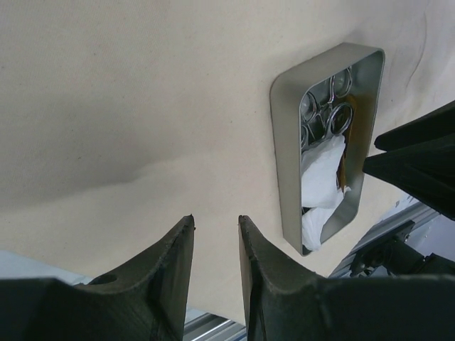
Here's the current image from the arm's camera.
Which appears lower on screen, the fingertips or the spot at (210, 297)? The spot at (210, 297)
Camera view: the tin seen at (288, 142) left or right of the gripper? Right
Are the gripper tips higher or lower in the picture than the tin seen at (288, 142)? Lower
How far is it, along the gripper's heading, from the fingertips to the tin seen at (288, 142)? Roughly 7.3 centimetres
